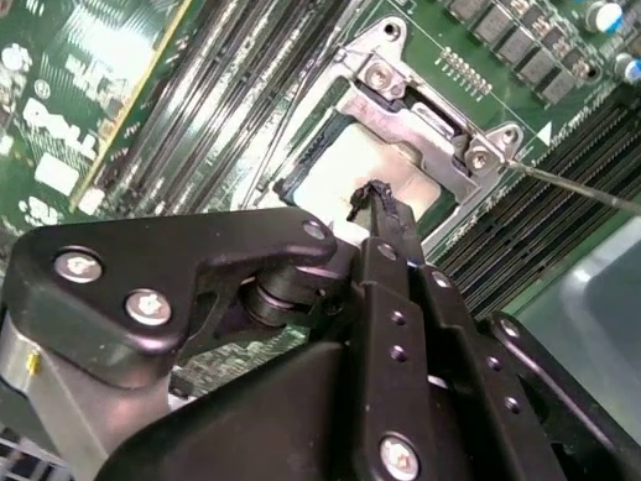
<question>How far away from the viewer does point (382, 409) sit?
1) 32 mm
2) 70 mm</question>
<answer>2)</answer>
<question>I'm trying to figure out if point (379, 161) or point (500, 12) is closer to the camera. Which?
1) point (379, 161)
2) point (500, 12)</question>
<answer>2)</answer>
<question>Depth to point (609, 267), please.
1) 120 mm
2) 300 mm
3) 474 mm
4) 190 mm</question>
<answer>4)</answer>
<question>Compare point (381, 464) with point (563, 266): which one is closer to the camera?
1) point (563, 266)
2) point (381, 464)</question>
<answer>2)</answer>
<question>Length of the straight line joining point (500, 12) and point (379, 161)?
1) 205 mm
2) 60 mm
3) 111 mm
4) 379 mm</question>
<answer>2)</answer>
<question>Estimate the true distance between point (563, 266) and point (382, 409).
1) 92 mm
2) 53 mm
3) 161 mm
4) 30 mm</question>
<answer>3)</answer>
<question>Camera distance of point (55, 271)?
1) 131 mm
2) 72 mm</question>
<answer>2)</answer>
